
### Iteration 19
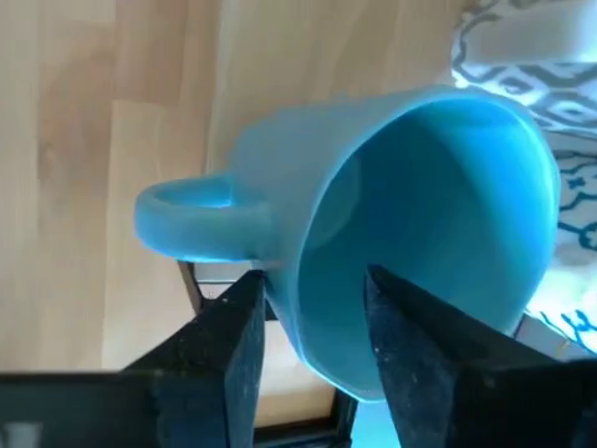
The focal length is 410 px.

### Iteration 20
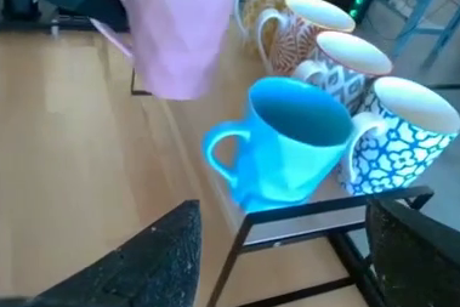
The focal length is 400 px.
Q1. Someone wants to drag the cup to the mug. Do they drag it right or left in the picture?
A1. Right

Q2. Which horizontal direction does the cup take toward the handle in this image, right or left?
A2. Left

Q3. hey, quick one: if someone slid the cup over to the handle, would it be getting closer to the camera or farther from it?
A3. Closer

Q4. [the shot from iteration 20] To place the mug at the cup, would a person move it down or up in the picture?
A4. Up

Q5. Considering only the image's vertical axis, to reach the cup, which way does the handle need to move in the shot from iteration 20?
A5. Up

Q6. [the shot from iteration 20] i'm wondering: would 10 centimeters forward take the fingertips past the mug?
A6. No

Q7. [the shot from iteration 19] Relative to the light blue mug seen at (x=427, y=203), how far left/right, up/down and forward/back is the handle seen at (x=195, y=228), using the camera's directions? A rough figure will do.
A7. Left: 8 centimeters, down: 1 centimeter, back: 4 centimeters

